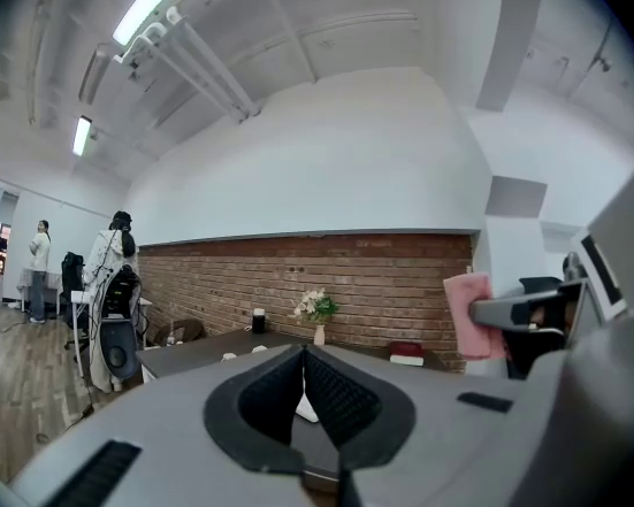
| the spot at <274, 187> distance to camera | 120.4 cm. |
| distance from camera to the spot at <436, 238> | 95.5 cm. |
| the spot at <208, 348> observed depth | 66.8 cm. |
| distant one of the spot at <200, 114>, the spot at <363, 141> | The spot at <200, 114>. |
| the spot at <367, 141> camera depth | 105.1 cm. |
